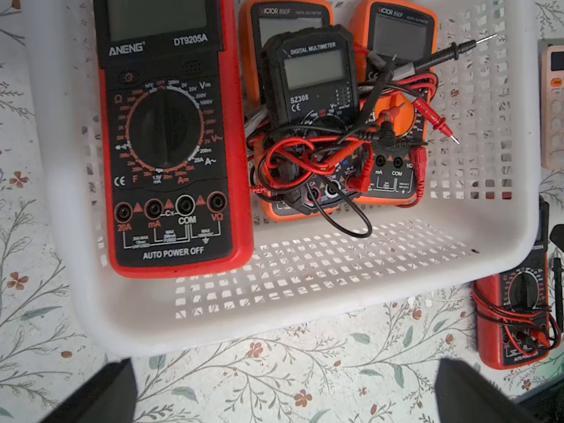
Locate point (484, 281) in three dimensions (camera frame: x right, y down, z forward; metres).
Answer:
(0.233, 0.075, 0.376)

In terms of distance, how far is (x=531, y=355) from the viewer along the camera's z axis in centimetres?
38.4

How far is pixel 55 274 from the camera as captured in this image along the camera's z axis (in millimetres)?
267

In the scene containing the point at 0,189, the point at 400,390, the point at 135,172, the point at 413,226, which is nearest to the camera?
the point at 135,172

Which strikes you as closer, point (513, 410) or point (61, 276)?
point (513, 410)

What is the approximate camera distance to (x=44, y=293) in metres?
0.266

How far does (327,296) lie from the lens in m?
0.229

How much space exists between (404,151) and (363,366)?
0.218m

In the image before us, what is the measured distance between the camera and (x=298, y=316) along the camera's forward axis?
0.218 m

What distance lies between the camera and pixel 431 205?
0.353 meters

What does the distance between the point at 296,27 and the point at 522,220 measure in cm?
24.9

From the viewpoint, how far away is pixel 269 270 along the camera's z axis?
261mm

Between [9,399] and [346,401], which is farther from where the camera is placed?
[346,401]

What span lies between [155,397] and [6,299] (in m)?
0.144

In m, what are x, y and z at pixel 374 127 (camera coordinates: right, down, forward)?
(0.065, -0.055, 0.222)

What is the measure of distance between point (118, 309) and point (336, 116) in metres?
0.183

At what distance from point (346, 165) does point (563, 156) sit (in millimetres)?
350

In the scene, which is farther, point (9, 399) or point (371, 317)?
point (371, 317)

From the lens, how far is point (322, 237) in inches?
12.39

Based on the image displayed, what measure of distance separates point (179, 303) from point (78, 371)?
0.133m

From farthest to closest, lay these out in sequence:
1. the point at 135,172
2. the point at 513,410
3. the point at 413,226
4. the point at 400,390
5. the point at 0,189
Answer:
the point at 400,390 → the point at 413,226 → the point at 0,189 → the point at 135,172 → the point at 513,410

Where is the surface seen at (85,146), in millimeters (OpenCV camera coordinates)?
(-110, -34, 178)

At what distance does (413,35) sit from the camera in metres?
0.292
